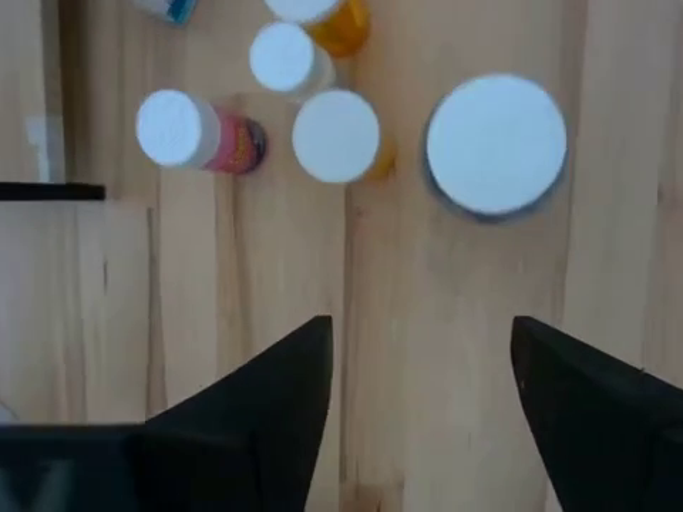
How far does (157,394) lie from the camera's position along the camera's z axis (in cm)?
34.2

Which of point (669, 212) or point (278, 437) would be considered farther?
point (669, 212)

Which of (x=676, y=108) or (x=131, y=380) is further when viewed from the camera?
(x=131, y=380)

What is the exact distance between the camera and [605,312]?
0.840 feet

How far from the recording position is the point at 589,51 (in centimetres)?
24.4

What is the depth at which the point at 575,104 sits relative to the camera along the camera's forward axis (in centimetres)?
24.9

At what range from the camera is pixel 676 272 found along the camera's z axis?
0.243m

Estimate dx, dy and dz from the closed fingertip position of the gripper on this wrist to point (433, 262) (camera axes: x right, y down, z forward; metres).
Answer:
(0.036, -0.016, 0.172)

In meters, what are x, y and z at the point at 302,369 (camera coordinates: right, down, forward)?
(-0.006, 0.019, 0.079)

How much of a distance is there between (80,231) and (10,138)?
0.073 m

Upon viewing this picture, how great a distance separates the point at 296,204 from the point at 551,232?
157mm

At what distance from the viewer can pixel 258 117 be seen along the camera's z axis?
29.9cm

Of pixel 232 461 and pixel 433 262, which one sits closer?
pixel 232 461

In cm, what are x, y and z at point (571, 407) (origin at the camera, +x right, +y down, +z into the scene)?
(4.0, 2.6, 7.6)

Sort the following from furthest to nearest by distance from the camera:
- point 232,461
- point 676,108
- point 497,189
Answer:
point 676,108 → point 497,189 → point 232,461

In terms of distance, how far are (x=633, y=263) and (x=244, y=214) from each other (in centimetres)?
24.1

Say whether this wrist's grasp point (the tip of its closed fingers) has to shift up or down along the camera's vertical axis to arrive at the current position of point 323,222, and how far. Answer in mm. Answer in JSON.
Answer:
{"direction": "up", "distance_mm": 41}

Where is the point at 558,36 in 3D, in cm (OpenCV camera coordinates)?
(12.2, -12.4, 24.8)

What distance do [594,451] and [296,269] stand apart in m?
0.245

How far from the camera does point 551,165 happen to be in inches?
6.02

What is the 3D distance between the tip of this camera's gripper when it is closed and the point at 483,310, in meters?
0.180

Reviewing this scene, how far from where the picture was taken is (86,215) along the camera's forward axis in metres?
0.340

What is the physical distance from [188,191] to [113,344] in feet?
0.418

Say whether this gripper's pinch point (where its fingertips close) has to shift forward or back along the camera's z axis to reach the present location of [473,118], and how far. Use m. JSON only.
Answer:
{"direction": "forward", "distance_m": 0.052}

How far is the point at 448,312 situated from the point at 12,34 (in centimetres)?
30.4

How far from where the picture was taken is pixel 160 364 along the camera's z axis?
0.338 m

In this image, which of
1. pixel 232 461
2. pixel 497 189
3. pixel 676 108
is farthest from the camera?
pixel 676 108
